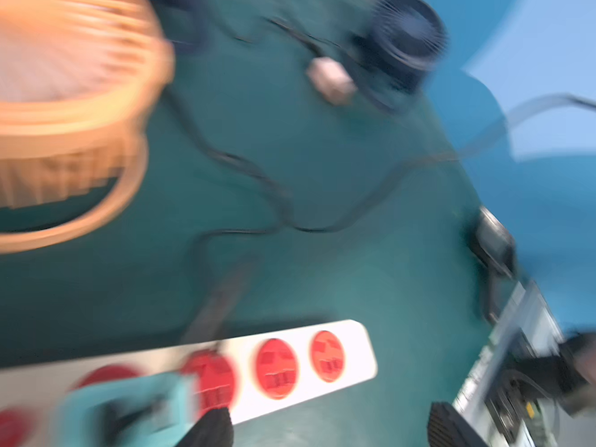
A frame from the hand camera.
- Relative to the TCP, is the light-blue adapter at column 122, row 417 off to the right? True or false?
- false
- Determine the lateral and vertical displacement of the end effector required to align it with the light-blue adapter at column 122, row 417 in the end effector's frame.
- left by 94 millimeters / down by 42 millimeters
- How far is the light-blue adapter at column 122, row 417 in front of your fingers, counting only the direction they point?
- 24 millimeters
